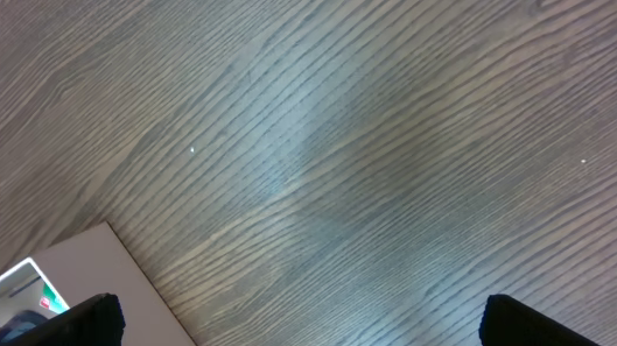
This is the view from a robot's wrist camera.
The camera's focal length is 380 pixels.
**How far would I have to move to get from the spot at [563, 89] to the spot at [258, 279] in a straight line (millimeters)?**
331 mm.

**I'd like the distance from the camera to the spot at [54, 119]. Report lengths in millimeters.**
370 mm.

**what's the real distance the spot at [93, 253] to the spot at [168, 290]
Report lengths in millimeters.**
86 mm.

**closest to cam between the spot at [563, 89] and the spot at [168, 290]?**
The spot at [563, 89].

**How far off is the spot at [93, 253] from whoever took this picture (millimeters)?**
340 mm.

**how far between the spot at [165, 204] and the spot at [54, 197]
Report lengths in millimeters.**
121 mm.

